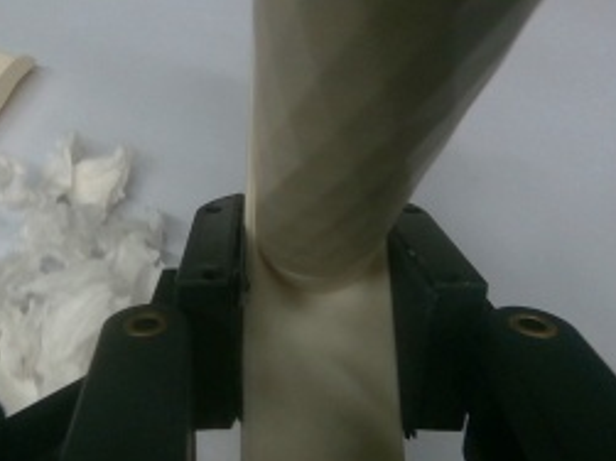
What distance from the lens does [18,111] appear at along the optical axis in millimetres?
240

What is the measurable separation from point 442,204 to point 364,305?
0.15 meters

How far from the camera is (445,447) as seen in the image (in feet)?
0.61

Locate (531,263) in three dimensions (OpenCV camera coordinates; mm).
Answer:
(86, 13, 217)

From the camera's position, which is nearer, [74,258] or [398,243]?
[398,243]

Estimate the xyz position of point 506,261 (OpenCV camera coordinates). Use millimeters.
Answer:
(77, 12, 217)

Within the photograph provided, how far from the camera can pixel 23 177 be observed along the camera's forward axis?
8.79 inches

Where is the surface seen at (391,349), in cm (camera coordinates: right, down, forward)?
(1.3, 1.8, 8.4)

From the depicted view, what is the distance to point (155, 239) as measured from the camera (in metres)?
0.21

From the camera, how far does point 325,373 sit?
0.08 meters

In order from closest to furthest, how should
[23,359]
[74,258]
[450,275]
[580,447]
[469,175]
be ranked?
[580,447] → [450,275] → [23,359] → [74,258] → [469,175]

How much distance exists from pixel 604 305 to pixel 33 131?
0.820 feet

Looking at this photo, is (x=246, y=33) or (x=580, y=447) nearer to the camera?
(x=580, y=447)

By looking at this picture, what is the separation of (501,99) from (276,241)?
0.675ft

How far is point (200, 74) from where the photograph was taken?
253 millimetres

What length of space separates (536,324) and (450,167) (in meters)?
0.17

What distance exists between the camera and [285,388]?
81 millimetres

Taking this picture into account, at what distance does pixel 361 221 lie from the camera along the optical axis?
0.232 feet

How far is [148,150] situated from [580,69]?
20.6cm

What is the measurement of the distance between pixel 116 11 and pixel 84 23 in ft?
0.06

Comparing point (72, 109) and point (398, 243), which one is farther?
point (72, 109)

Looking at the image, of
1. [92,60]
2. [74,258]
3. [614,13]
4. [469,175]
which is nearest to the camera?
[74,258]

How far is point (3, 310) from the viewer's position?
0.598 ft
